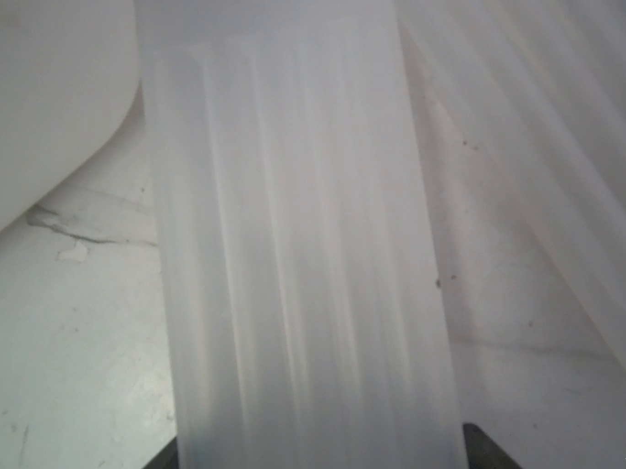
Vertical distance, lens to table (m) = 0.100
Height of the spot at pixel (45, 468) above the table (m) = 0.000
